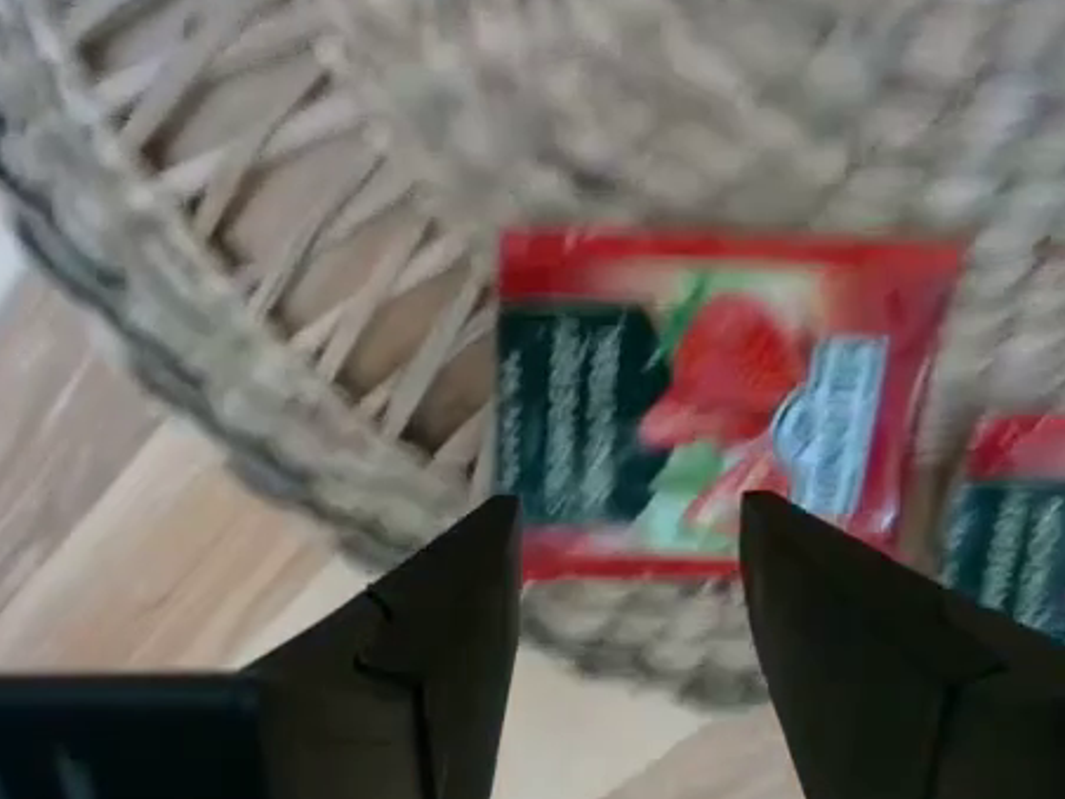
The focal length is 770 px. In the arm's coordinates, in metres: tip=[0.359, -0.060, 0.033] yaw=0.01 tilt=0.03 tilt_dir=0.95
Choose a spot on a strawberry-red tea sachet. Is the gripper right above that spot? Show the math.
Strawberry-red tea sachet: pixel (715, 354)
Going straight down, the gripper lands at: (618, 450)
Error right in the image ≈ 0.016 m
Error up in the image ≈ 0.018 m
Image right, in the arm's axes = (cos(yaw), sin(yaw)) = (cos(0.01), sin(0.01)) = (1.000, 0.010)
Image up, in the arm's axes = (-sin(yaw), cos(yaw)) = (-0.010, 1.000)
Move = error right * image right + error up * image up = 0.016 * (1.000, 0.010) + 0.018 * (-0.010, 1.000) = (0.016, 0.018) m
Target = tip + move = (0.359, -0.060) + (0.016, 0.018) = (0.375, -0.042) m
Distance to move = sqrt(0.016^2 + 0.018^2) = 0.024 m
Lined up (within 0.02 m)? 0.024 >= 0.02, so no
